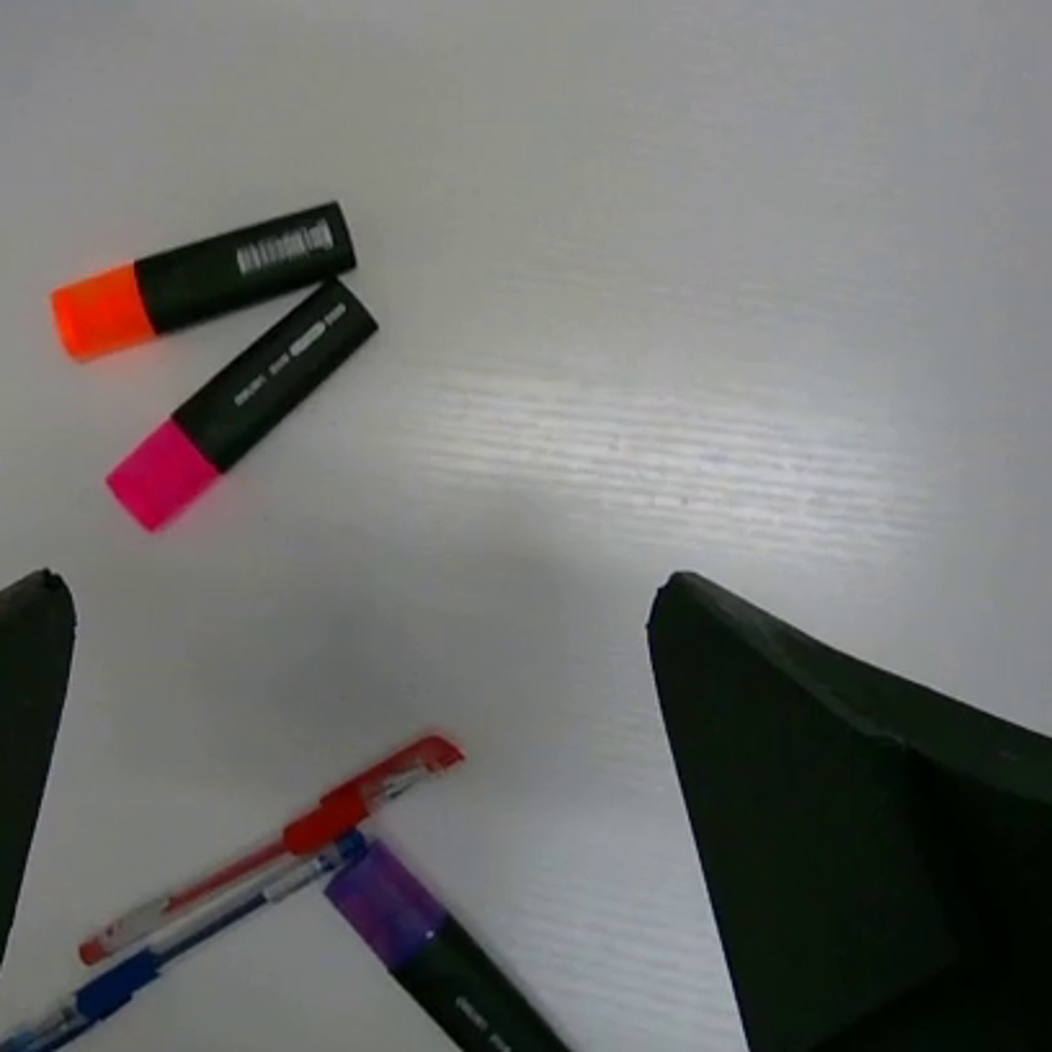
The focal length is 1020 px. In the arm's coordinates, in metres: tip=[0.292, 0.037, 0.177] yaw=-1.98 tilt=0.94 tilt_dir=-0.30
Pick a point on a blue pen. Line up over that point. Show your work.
Blue pen: at (125, 978)
Spot straight below the gripper: (456, 555)
Offset right in the picture: about -0.114 m
Offset up in the picture: about -0.142 m
Picture right, in the arm's axes = (cos(yaw), sin(yaw)) = (cos(-1.98), sin(-1.98)) = (-0.398, -0.917)
Picture up, in the arm's axes = (-sin(yaw), cos(yaw)) = (0.917, -0.398)
Move = offset right * picture right + offset up * picture up = -0.114 * (-0.398, -0.917) + (-0.142) * (0.917, -0.398) = (-0.085, 0.161) m
New position = tip + move = (0.292, 0.037) + (-0.085, 0.161) = (0.207, 0.198) m
Distance to move = sqrt((-0.085)^2 + 0.161^2) = 0.182 m
Lined up already (within 0.02 m)? 0.182 >= 0.02, so no
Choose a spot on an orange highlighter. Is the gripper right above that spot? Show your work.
Orange highlighter: at (202, 279)
Spot straight below the gripper: (456, 555)
Offset right in the picture: about -0.083 m
Offset up in the picture: about 0.093 m
Picture right, in the arm's axes = (cos(yaw), sin(yaw)) = (cos(-1.98), sin(-1.98)) = (-0.398, -0.917)
Picture up, in the arm's axes = (-sin(yaw), cos(yaw)) = (0.917, -0.398)
Move = offset right * picture right + offset up * picture up = -0.083 * (-0.398, -0.917) + 0.093 * (0.917, -0.398) = (0.118, 0.039) m
New position = tip + move = (0.292, 0.037) + (0.118, 0.039) = (0.410, 0.076) m
Distance to move = sqrt(0.118^2 + 0.039^2) = 0.124 m
Lined up (within 0.02 m)? 0.124 >= 0.02, so no
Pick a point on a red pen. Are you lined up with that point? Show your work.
Red pen: at (272, 849)
Spot straight below the gripper: (456, 555)
Offset right in the picture: about -0.063 m
Offset up in the picture: about -0.098 m
Picture right, in the arm's axes = (cos(yaw), sin(yaw)) = (cos(-1.98), sin(-1.98)) = (-0.398, -0.917)
Picture up, in the arm's axes = (-sin(yaw), cos(yaw)) = (0.917, -0.398)
Move = offset right * picture right + offset up * picture up = -0.063 * (-0.398, -0.917) + (-0.098) * (0.917, -0.398) = (-0.065, 0.097) m
New position = tip + move = (0.292, 0.037) + (-0.065, 0.097) = (0.227, 0.134) m
Distance to move = sqrt((-0.065)^2 + 0.097^2) = 0.117 m
Lined up (within 0.02 m)? 0.117 >= 0.02, so no
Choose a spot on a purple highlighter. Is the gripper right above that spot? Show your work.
Purple highlighter: at (426, 960)
Spot straight below the gripper: (456, 555)
Offset right in the picture: about -0.010 m
Offset up in the picture: about -0.128 m
Picture right, in the arm's axes = (cos(yaw), sin(yaw)) = (cos(-1.98), sin(-1.98)) = (-0.398, -0.917)
Picture up, in the arm's axes = (-sin(yaw), cos(yaw)) = (0.917, -0.398)
Move = offset right * picture right + offset up * picture up = -0.010 * (-0.398, -0.917) + (-0.128) * (0.917, -0.398) = (-0.113, 0.060) m
New position = tip + move = (0.292, 0.037) + (-0.113, 0.060) = (0.179, 0.097) m
Distance to move = sqrt((-0.113)^2 + 0.060^2) = 0.128 m
Lined up (within 0.02 m)? 0.128 >= 0.02, so no
